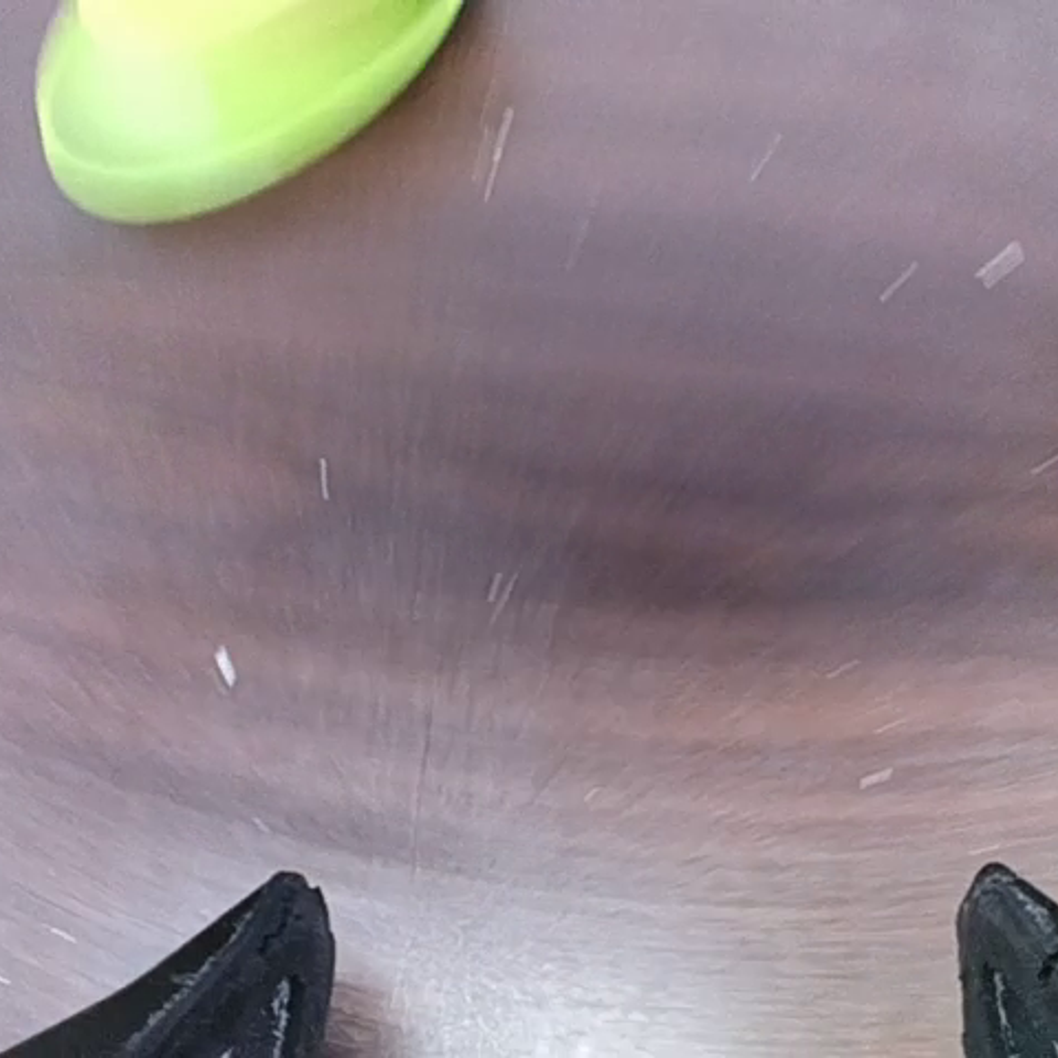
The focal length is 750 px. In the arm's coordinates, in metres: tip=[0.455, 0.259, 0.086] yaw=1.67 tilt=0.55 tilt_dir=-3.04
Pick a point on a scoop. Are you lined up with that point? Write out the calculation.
Scoop: pixel (175, 104)
Where the gripper would land: (641, 804)
Offset right in the image ≈ -0.120 m
Offset up in the image ≈ 0.174 m
Image right, in the arm's axes = (cos(yaw), sin(yaw)) = (cos(1.67), sin(1.67)) = (-0.099, 0.995)
Image up, in the arm's axes = (-sin(yaw), cos(yaw)) = (-0.995, -0.099)
Move = offset right · image right + offset up · image up = -0.120 · (-0.099, 0.995) + 0.174 · (-0.995, -0.099) = (-0.161, -0.137) m
New position = tip + move = (0.455, 0.259) + (-0.161, -0.137) = (0.294, 0.122) m
Distance to move = √((-0.161)² + (-0.137)²) = 0.211 m
Lined up (within 0.02 m)? 0.211 ≥ 0.02, so no
